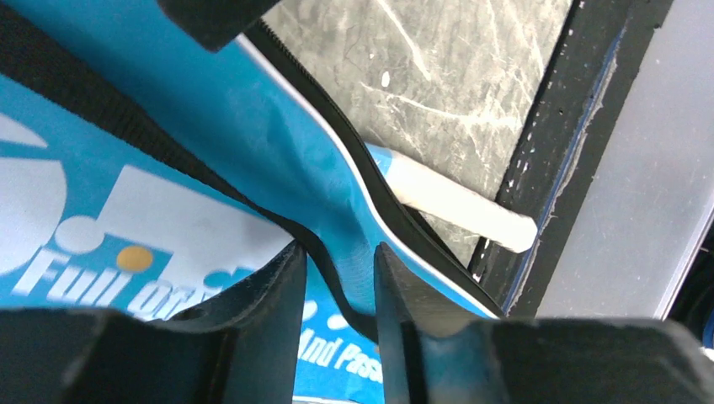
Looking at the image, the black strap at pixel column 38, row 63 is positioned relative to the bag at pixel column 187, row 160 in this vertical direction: up.
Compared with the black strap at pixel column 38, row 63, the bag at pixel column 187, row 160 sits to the right in the photo.
